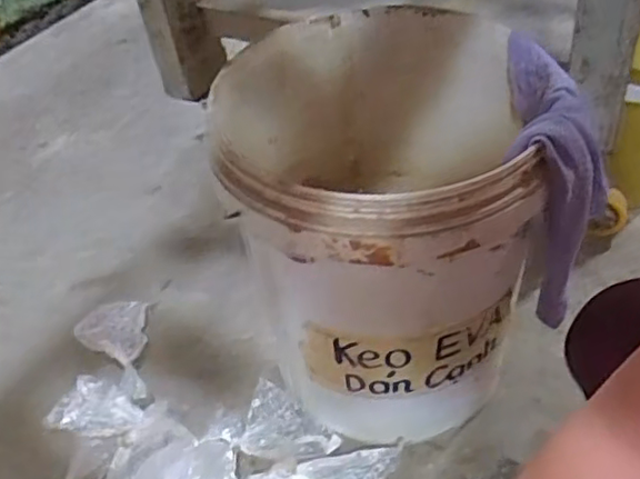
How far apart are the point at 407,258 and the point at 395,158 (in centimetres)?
30.6

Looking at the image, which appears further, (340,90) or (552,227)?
(340,90)

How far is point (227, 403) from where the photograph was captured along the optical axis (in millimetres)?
801

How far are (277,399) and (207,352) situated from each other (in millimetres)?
123

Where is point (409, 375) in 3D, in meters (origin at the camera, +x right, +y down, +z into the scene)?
(0.084, 0.127, 0.652)

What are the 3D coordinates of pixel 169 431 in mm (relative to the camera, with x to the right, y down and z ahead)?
(-163, 208, 758)

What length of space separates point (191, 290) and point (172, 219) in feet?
0.346

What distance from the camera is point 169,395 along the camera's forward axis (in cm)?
80.8

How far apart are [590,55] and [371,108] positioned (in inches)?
9.30

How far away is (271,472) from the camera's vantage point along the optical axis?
719 millimetres

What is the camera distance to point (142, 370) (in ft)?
2.731

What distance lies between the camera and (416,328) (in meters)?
0.606

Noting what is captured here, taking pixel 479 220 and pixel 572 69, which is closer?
pixel 479 220

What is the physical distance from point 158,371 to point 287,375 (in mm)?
155

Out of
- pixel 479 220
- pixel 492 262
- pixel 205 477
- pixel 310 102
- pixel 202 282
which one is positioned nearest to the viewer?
pixel 479 220

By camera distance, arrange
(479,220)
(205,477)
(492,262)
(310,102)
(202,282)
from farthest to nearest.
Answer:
1. (202,282)
2. (310,102)
3. (205,477)
4. (492,262)
5. (479,220)

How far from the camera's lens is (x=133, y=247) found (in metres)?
0.948

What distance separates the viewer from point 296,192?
1.684 feet

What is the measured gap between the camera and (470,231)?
20.18 inches

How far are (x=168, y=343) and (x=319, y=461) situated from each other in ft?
0.844

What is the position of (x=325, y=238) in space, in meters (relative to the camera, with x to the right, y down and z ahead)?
(0.004, -0.001, 0.514)

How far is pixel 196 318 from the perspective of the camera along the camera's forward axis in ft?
2.939

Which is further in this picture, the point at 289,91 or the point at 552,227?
the point at 289,91
